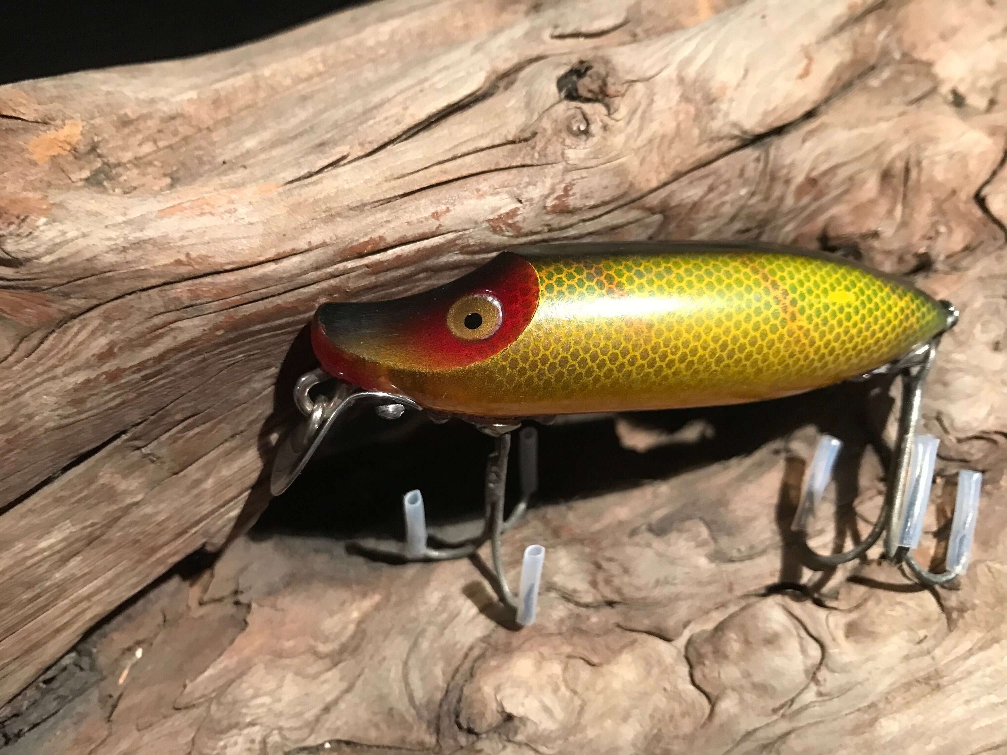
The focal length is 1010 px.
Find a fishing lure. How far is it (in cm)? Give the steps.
Position in the image: (634, 363)
Opposite edges: (302, 379), (931, 363)
Apparent size = √((931 − 302)² + (379 − 363)²) = 629 px
Physical size ≈ 6.4 cm
Depth = focal length × physical size / apparent size = 1010 × 6.4 / 629 = 10.3 cm
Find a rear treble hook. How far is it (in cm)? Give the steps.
Position in the image: (901, 485)
Opposite edges: (901, 562), (903, 358)
Apparent size = √((903 − 901)² + (562 − 358)²) = 204 px
Physical size ≈ 2.3 cm
Depth = focal length × physical size / apparent size = 1010 × 2.3 / 204 = 11.4 cm
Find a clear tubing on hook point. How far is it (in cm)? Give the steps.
Position in the image: (918, 489)
Opposite edges: (908, 548), (927, 435)
Apparent size = √((927 − 908)² + (548 − 435)²) = 115 px
Physical size ≈ 1.3 cm
Depth = focal length × physical size / apparent size = 1010 × 1.3 / 115 = 11.4 cm
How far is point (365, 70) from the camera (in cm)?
10.8
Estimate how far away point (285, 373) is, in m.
0.109
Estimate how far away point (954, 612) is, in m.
0.116
